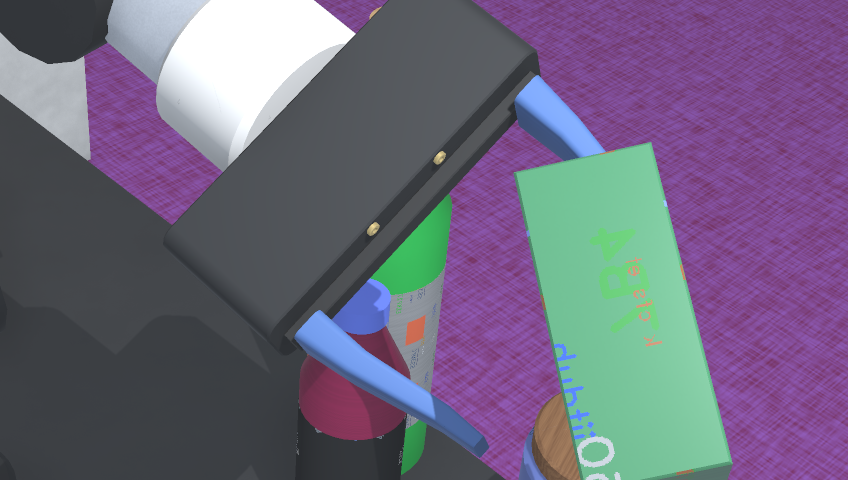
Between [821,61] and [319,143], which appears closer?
[319,143]

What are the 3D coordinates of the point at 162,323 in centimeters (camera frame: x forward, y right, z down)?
(102.2, -17.6, 5.6)

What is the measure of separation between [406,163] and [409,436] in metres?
0.419

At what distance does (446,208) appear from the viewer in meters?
0.830

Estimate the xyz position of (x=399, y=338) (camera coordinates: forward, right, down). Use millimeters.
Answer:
(855, -14, 55)

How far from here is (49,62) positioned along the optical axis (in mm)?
577

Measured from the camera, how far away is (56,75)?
2.344 meters

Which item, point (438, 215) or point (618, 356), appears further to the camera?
point (438, 215)

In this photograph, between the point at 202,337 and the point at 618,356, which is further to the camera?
the point at 202,337

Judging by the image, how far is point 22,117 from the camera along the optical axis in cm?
119.7

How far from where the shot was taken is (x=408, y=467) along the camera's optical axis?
3.062 ft

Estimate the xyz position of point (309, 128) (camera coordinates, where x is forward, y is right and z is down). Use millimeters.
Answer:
(530, -40, -39)

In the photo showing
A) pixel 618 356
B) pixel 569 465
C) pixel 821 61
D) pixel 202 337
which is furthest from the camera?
pixel 821 61

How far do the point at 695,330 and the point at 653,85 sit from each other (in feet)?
8.028

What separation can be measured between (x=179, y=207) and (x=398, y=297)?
1623 mm

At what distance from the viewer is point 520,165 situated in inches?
101.60

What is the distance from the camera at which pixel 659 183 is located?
0.433 meters

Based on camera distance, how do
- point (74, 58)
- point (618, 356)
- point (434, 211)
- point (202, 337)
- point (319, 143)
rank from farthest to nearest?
point (202, 337) → point (434, 211) → point (74, 58) → point (319, 143) → point (618, 356)

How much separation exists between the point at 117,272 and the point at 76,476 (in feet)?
0.630

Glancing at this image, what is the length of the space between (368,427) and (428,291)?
92 millimetres

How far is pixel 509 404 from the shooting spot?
83.52 inches

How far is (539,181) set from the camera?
43.8 cm

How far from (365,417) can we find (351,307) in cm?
6.2
